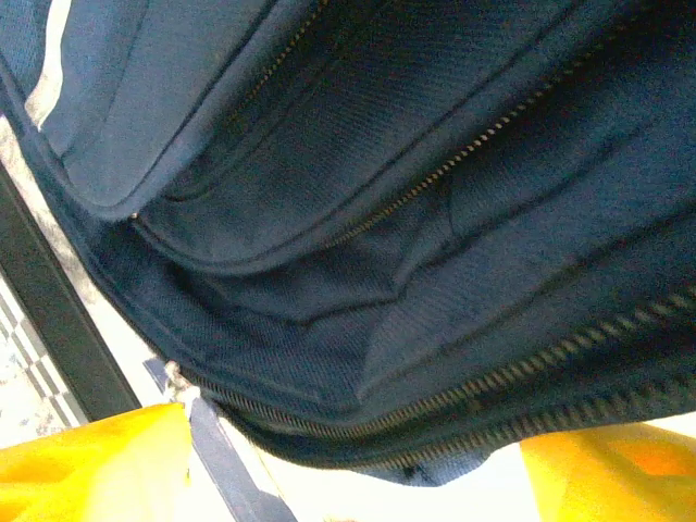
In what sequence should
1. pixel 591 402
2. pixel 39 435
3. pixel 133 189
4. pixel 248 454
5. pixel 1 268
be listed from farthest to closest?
1. pixel 39 435
2. pixel 1 268
3. pixel 248 454
4. pixel 133 189
5. pixel 591 402

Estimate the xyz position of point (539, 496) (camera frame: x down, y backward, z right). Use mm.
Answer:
(47, -84, 38)

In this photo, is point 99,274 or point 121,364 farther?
point 121,364

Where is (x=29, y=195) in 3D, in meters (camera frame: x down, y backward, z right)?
(-0.059, -0.374, -0.284)

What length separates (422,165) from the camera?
0.08m

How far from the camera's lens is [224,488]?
1.160 ft

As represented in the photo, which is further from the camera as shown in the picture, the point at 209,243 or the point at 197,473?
the point at 197,473

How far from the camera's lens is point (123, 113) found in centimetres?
11.3

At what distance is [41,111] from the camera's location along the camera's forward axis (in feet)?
0.47

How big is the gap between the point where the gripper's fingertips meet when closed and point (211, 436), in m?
0.27

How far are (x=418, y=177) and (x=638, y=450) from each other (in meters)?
0.06

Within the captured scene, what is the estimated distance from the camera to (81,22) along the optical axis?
0.362 ft

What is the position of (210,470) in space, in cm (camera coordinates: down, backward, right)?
(17.7, -35.8, -11.8)

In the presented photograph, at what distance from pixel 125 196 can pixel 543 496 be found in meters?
0.13

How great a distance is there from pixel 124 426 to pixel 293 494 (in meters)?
0.24

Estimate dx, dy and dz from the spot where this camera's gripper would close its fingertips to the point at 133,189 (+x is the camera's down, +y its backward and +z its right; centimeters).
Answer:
(-5.6, -2.9, -6.4)

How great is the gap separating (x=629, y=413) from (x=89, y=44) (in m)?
0.14

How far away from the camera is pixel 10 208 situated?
380mm

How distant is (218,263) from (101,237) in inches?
2.18

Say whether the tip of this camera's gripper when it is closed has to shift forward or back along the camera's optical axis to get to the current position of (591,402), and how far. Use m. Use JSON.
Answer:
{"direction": "back", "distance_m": 0.031}

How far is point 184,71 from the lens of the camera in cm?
9.1

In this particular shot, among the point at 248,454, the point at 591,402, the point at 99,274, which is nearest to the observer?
the point at 591,402

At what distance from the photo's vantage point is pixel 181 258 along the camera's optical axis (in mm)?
146

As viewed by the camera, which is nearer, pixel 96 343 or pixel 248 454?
pixel 248 454

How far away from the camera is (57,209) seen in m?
0.16

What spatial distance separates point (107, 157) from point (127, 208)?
16mm

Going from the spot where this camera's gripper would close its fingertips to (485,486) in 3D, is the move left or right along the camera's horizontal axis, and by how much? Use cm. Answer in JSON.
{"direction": "right", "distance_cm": 5.4}
